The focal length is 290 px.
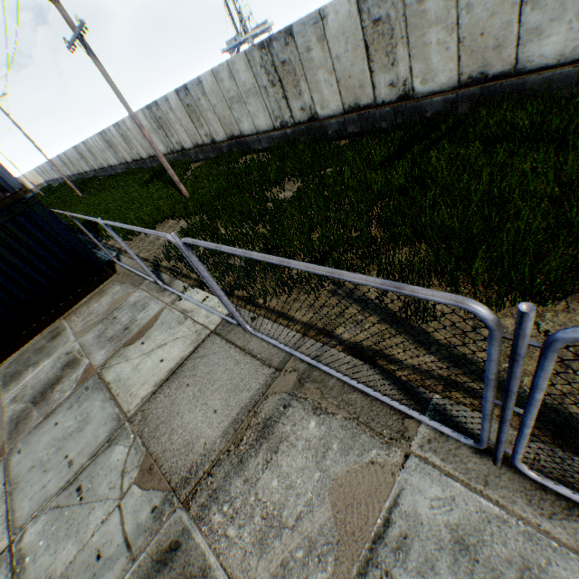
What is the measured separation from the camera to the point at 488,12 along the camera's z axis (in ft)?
21.5

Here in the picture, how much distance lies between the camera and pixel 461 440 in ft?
9.11

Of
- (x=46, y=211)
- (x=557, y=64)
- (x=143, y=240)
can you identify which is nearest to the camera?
(x=557, y=64)

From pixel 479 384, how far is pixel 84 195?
1268 inches

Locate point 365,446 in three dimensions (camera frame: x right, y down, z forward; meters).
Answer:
(0.84, 1.75, 3.22)

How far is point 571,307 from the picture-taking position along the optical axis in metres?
3.60

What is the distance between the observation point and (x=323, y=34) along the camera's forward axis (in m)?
8.93

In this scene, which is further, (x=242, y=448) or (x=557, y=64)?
(x=557, y=64)

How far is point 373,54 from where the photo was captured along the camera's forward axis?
849 cm

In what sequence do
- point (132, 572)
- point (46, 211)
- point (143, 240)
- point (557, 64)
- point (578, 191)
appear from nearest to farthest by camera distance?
point (132, 572)
point (578, 191)
point (557, 64)
point (46, 211)
point (143, 240)

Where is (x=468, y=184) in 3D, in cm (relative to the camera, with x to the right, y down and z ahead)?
(331, -195, 537)

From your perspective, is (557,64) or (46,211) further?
(46,211)

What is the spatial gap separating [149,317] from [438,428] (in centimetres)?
636

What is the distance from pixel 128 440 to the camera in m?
4.58

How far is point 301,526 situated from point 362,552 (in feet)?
2.03

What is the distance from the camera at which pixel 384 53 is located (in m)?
8.31

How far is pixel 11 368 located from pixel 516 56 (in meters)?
15.0

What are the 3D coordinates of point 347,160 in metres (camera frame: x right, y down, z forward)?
(1.80, -3.98, 8.95)

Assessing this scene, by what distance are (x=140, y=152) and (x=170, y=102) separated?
8.61m

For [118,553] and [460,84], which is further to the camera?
[460,84]

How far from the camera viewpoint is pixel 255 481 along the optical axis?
3.41 meters

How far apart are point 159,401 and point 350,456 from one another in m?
3.34

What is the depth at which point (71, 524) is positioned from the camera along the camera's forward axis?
12.9 feet
